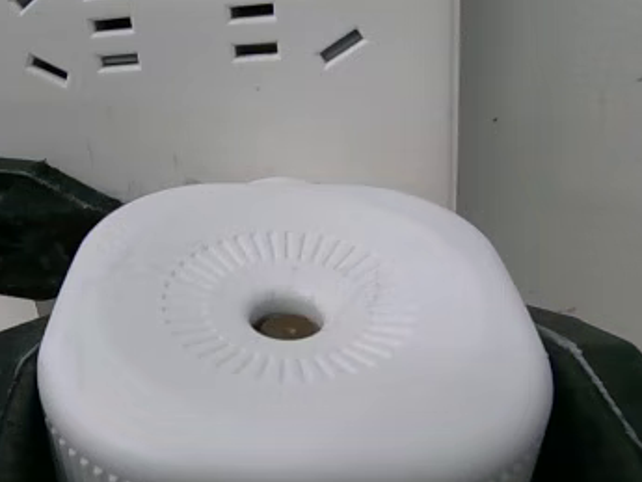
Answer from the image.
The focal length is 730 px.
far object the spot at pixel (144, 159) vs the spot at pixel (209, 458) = spot at pixel (144, 159)
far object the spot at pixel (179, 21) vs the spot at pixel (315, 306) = spot at pixel (179, 21)
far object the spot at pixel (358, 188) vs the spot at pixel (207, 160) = spot at pixel (207, 160)
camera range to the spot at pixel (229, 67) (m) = 0.12
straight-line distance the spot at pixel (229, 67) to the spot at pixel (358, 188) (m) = 0.03
